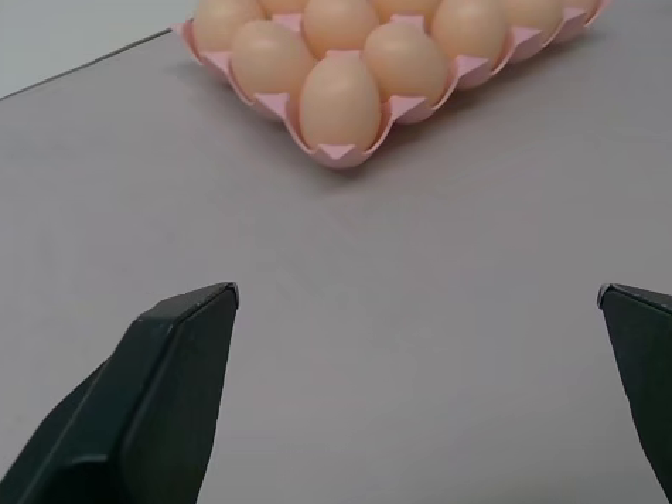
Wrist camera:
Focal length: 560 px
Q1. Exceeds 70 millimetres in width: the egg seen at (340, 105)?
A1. no

